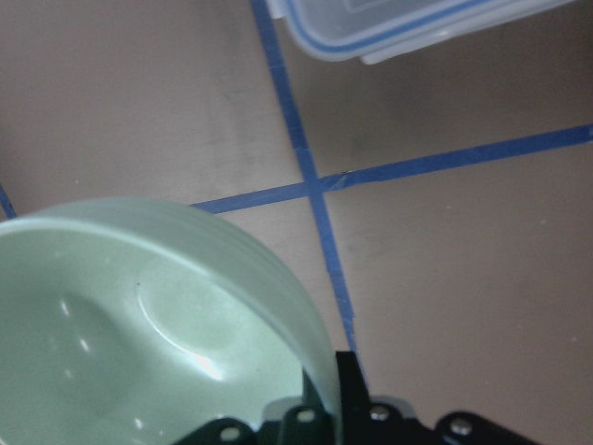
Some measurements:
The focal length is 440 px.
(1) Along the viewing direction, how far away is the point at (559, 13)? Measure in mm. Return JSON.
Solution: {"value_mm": 218}
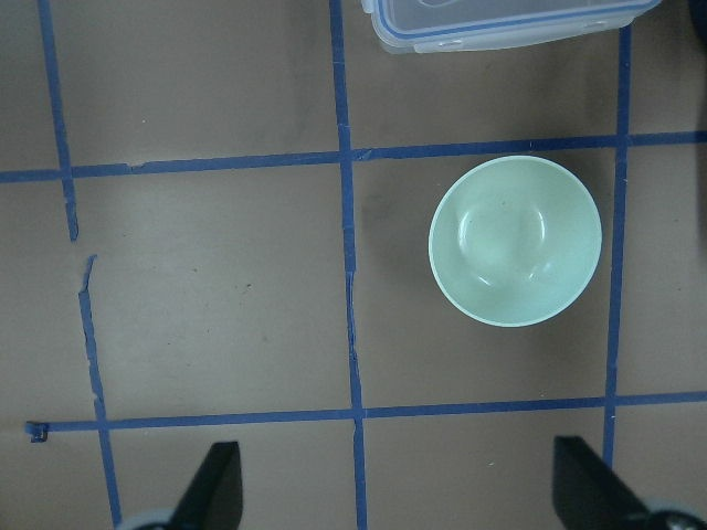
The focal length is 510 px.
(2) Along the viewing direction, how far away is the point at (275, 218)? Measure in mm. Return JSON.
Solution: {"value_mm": 457}
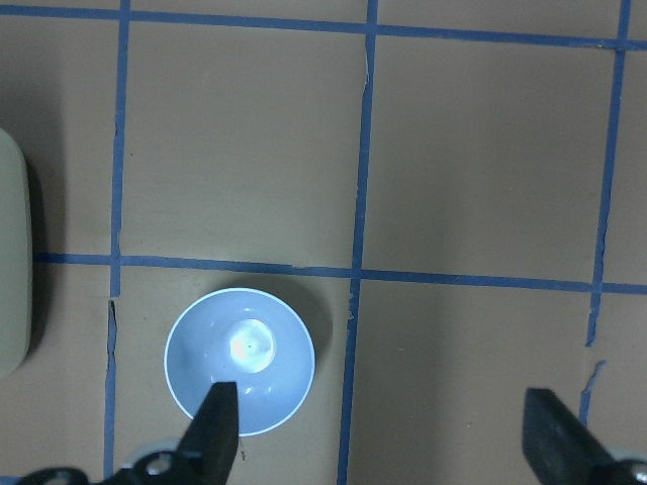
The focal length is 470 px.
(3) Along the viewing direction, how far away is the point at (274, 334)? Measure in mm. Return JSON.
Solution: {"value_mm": 472}
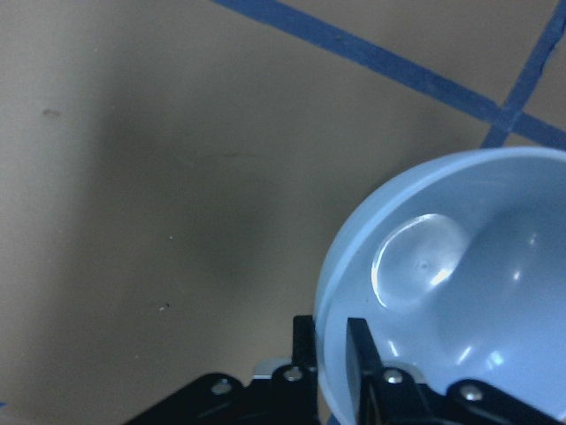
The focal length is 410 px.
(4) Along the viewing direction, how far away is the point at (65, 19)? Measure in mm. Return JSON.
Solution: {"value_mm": 169}
